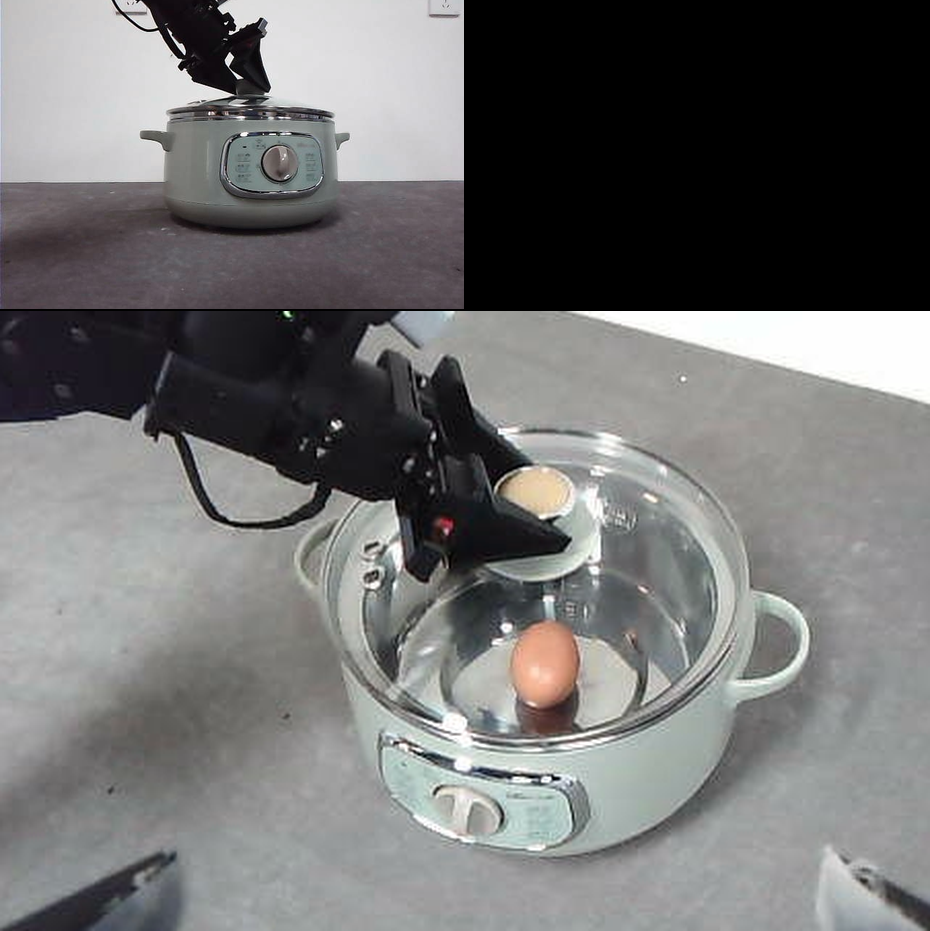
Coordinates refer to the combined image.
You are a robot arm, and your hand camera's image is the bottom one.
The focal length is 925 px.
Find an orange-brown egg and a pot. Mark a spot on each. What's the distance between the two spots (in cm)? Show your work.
Orange-brown egg: at (545, 662), depth: about 55.3 cm
Pot: at (671, 763), depth: about 50.7 cm
Offset in the image plane: about 8.8 cm
Depth offset = 55.3 - 50.7 = 4.6 cm
Total distance = sqrt(offset in the image plane^2 + depth offset^2) = sqrt(8.8^2 + 4.6^2) = 9.9 cm
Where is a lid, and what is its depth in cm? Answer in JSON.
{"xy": [671, 577], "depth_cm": 58.2}
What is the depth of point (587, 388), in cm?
84.3
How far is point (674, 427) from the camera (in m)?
0.80
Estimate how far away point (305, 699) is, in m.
0.66
